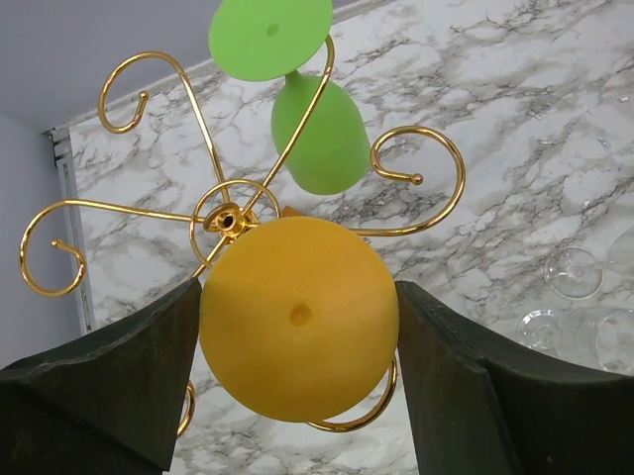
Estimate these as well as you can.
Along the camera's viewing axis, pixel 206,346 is 0.14m out.
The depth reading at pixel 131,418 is 0.09m.
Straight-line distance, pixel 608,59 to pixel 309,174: 0.48m.
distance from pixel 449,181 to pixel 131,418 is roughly 0.51m
